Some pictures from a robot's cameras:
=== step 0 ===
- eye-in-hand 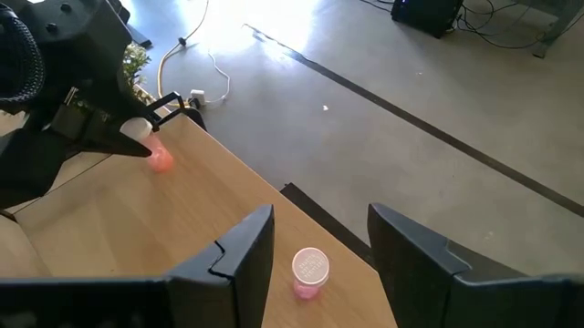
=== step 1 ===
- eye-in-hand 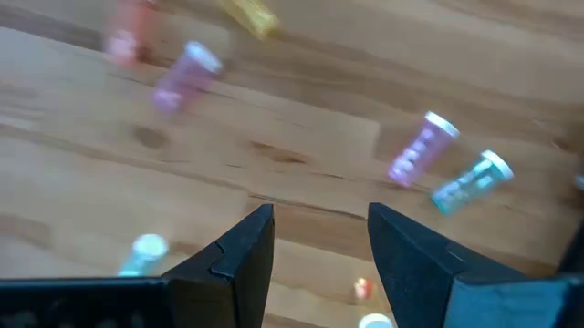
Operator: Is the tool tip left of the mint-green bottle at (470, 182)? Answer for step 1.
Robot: yes
